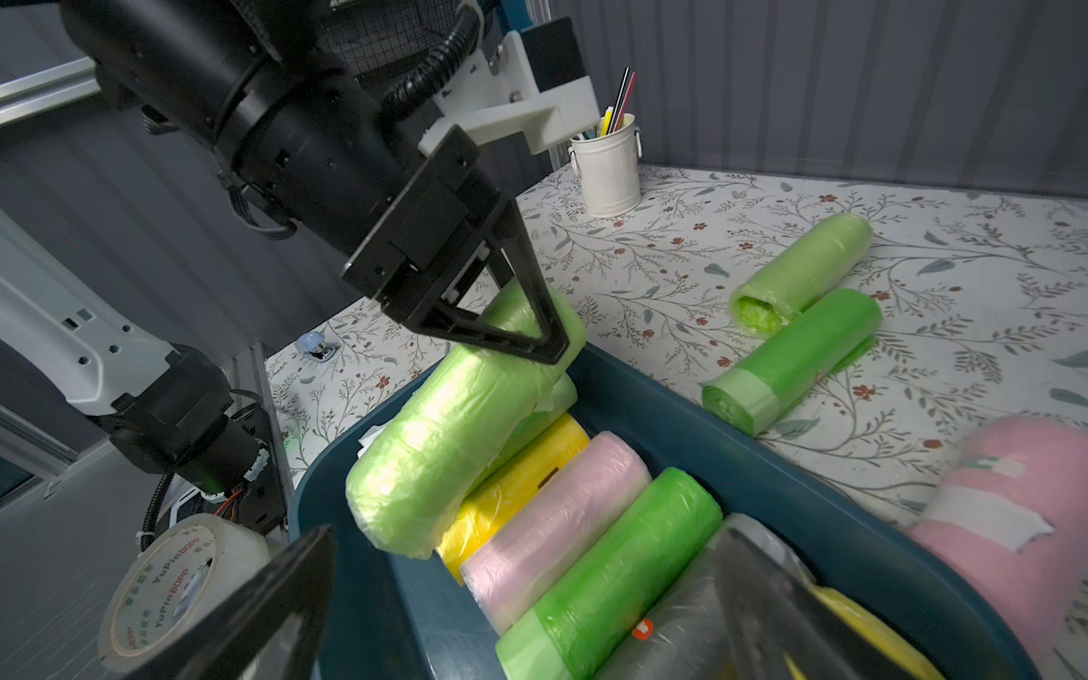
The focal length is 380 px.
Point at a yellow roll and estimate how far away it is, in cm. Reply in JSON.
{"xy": [519, 477], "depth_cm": 26.9}
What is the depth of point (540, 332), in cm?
19.0
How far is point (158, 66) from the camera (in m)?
0.115
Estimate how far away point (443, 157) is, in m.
0.128
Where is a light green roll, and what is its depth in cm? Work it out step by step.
Pixel: (447, 423)
Endpoints: (422, 385), (503, 446)
Size in the image = √((503 − 422)² + (446 − 385)²) = 101 px
Physical size ≈ 4.7 cm
Depth = focal length × physical size / size in the image = 380 × 4.7 / 101 = 17.7 cm
